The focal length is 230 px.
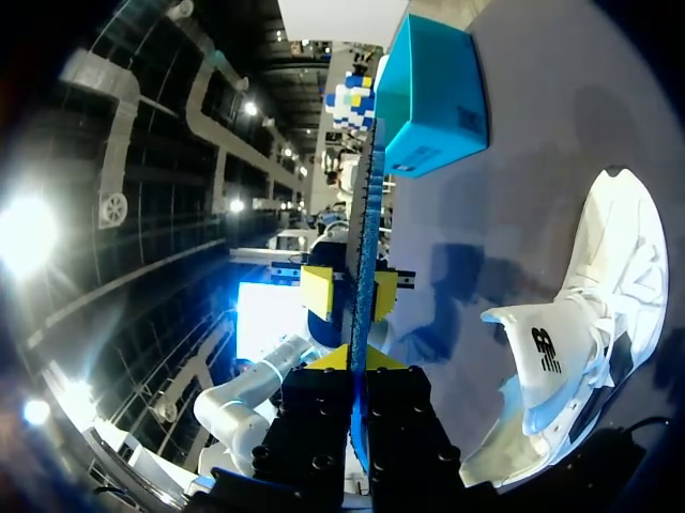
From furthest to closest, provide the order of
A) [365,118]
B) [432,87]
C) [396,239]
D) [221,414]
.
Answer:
[365,118] > [396,239] > [221,414] > [432,87]

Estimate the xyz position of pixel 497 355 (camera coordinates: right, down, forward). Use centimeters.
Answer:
(20.1, 13.3, 25.9)

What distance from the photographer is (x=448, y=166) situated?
1.396 feet

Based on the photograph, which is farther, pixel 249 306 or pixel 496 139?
pixel 249 306

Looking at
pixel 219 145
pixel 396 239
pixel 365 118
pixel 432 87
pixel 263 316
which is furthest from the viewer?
pixel 219 145

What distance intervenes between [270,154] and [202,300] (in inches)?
209.98

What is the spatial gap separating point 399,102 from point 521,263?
59.8cm

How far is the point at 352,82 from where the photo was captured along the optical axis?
309.9cm

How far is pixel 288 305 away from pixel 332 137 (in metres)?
6.112

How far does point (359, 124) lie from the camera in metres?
3.924

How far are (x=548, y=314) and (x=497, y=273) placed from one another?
0.801 ft

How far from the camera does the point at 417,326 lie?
0.570 m

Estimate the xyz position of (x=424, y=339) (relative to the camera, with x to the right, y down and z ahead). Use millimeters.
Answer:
(166, 189, 518)

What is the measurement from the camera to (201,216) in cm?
479.5

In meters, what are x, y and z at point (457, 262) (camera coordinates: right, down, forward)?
(0.191, -0.001, 0.399)

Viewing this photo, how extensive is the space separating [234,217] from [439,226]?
23.273 ft

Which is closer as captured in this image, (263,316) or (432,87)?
(432,87)

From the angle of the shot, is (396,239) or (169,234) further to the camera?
(169,234)

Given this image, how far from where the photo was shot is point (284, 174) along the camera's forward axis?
22.918 ft

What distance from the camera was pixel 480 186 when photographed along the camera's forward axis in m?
0.325

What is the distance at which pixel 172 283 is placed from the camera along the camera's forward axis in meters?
3.973

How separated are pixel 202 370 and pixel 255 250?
3.959 m

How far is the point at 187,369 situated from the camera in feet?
13.746
